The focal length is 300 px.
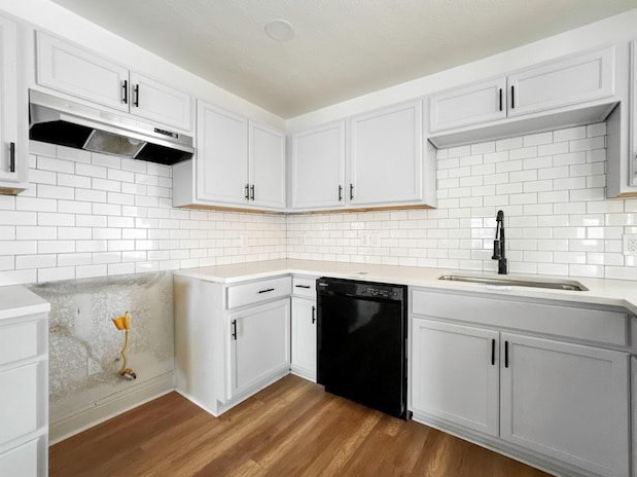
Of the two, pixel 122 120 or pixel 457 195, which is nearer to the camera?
pixel 122 120

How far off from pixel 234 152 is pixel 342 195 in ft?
3.18

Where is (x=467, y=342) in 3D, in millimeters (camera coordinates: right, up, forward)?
(869, -607, 1721)

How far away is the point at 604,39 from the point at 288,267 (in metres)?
2.60

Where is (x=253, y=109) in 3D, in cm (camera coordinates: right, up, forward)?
(-65, 130, 297)

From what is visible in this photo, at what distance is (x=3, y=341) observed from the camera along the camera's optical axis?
1156mm

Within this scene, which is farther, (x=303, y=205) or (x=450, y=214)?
(x=303, y=205)

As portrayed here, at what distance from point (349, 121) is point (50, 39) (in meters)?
1.91

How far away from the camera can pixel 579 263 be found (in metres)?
1.88

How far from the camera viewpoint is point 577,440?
1439 millimetres

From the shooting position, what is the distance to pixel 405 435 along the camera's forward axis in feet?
5.96

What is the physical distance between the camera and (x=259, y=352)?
227 centimetres

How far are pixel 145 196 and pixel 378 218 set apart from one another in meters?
1.90

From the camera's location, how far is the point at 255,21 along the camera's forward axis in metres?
1.82

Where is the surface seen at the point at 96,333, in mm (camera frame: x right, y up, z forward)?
(-1449, -619, 1956)

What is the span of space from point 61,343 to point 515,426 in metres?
2.65

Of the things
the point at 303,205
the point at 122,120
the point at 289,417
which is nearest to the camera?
the point at 122,120

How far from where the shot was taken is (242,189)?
2.50m

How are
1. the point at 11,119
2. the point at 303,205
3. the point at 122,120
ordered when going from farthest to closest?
the point at 303,205, the point at 122,120, the point at 11,119

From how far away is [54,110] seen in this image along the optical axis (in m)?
1.46

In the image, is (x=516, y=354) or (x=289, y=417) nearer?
(x=516, y=354)

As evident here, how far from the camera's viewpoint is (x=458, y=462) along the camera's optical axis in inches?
63.1

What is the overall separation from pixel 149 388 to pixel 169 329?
42 cm
